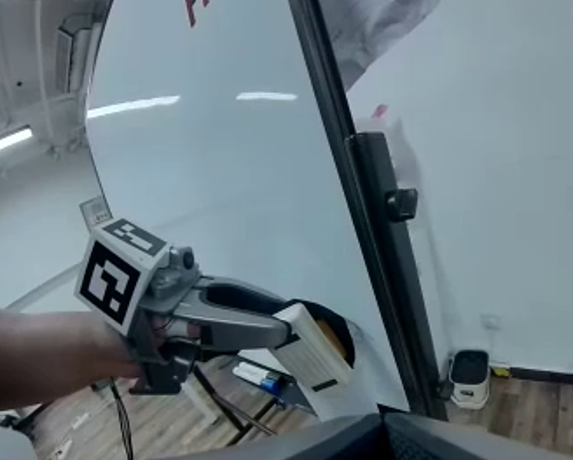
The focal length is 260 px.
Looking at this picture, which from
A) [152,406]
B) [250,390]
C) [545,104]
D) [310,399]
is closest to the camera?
[310,399]

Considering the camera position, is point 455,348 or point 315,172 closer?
point 315,172

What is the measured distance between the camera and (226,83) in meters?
0.29

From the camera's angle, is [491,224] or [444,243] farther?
[444,243]

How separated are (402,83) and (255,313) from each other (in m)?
1.03

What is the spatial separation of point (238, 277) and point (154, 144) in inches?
11.57

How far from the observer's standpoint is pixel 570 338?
600 mm

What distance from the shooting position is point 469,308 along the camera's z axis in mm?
940

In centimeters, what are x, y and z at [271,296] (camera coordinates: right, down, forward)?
(-1.8, 7.0, 28.4)

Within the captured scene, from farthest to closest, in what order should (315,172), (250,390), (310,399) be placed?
(250,390) > (310,399) > (315,172)

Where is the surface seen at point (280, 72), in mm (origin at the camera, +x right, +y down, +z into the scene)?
(-12, -140, 235)

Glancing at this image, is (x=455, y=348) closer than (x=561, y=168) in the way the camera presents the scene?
No

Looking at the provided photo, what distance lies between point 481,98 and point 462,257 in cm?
62.3

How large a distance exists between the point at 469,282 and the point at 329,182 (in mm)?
1024

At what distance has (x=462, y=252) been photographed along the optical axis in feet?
2.99

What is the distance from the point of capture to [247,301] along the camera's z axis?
0.940ft

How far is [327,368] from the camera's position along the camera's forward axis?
0.790 ft

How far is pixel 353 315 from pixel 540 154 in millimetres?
904

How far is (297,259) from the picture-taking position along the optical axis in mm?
301

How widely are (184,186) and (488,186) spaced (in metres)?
0.94

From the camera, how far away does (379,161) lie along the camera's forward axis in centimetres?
18.7

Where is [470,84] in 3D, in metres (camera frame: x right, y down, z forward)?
(0.580, -0.544, 0.739)

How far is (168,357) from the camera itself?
0.23 meters
